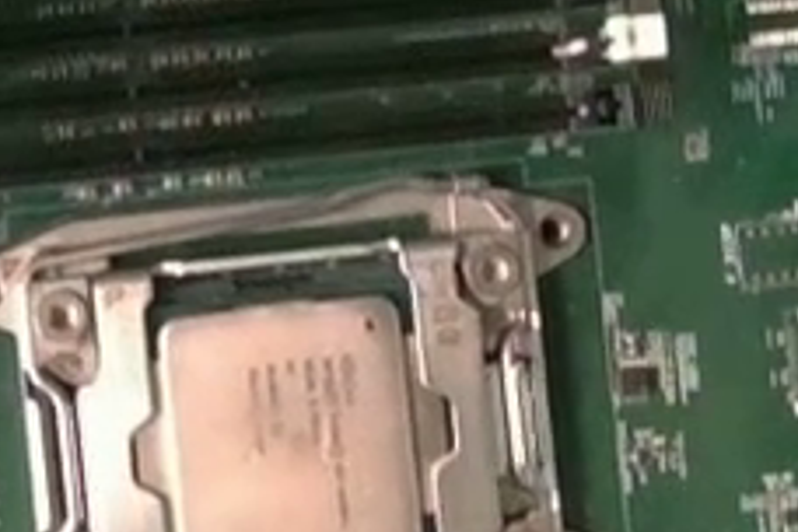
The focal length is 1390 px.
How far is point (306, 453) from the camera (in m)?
0.218
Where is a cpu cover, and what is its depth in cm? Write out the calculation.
Pixel: (495, 463)
Edge pixels: (29, 470), (551, 416)
Apparent size = sqrt((551 - 29)**2 + (470 - 416)**2) = 525 px
Physical size ~ 8.4 cm
Distance = focal length * physical size / apparent size = 1390 * 8.4 / 525 = 22.2 cm
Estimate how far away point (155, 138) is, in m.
0.226
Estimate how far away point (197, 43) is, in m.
0.227
